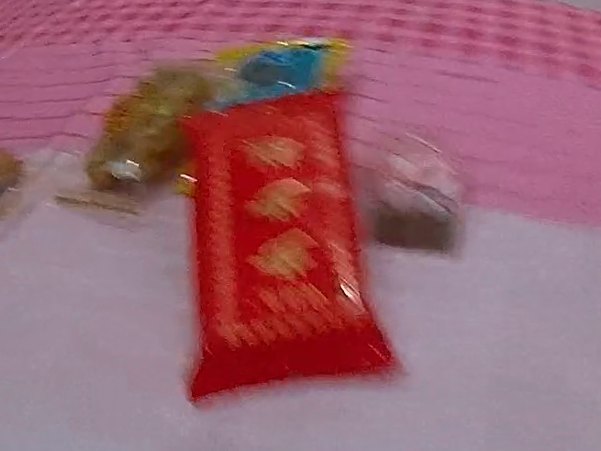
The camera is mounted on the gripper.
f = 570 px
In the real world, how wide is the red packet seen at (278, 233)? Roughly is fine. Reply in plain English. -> Width-wise, the red packet seen at (278, 233) comes in at 5 centimetres.
